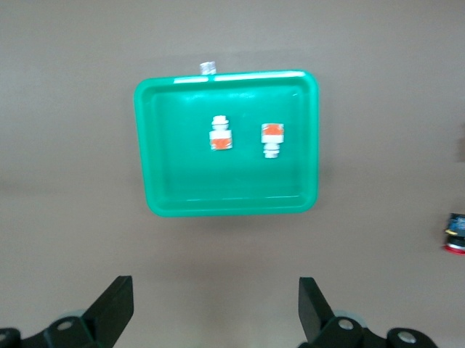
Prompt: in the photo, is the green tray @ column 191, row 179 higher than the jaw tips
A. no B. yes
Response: B. yes

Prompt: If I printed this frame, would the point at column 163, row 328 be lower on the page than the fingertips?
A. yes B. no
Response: A. yes

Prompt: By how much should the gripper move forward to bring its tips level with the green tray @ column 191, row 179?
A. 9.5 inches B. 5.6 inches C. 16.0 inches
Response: C. 16.0 inches

